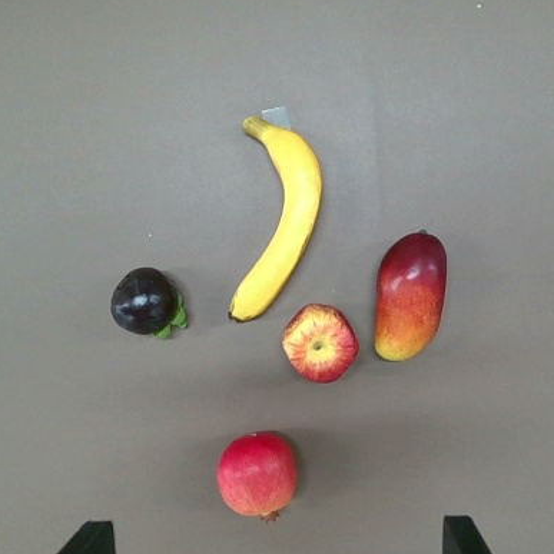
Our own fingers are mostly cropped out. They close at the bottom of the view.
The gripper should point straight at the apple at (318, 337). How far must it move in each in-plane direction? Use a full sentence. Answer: To aim the arm at the apple at (318, 337), jog it 1.0 centimeters to the right and 1.9 centimeters up.
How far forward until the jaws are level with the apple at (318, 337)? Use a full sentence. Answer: The apple at (318, 337) lies ahead of the gripper tips, along the gripper axis, by 33.3 centimeters.
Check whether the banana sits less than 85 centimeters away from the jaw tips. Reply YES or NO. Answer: YES
